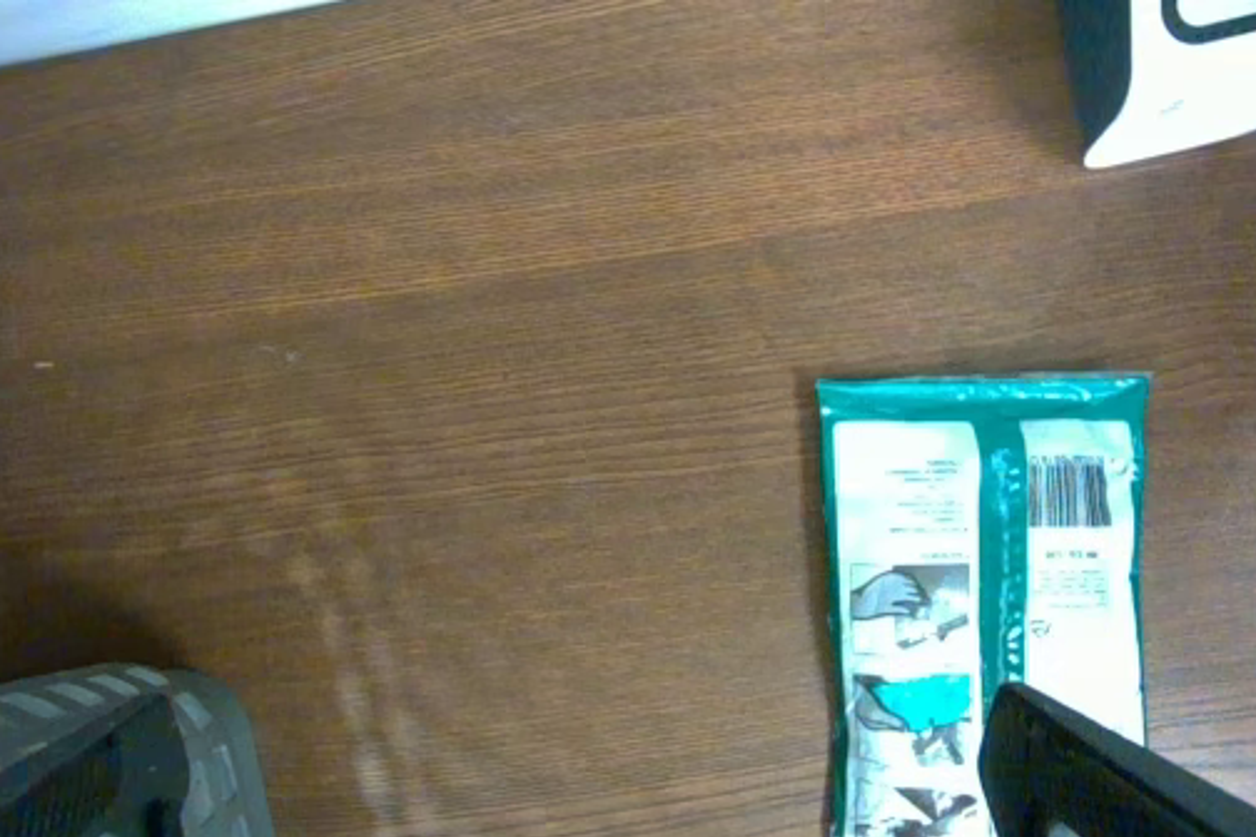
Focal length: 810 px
- Grasp planning: width of the barcode in millimetres? Format: JSON
- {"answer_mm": 33}
